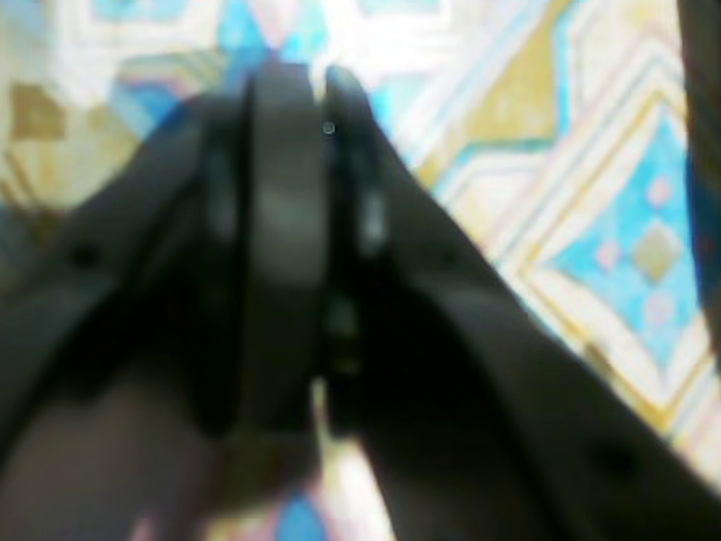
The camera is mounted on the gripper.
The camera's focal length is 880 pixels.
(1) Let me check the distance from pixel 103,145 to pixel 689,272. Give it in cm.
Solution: 9.6
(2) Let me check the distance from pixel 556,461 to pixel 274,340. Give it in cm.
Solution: 3.7
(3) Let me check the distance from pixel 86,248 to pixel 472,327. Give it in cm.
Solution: 3.8
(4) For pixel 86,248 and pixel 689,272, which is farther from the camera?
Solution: pixel 689,272
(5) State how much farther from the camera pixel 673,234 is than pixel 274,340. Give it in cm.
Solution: 5.2
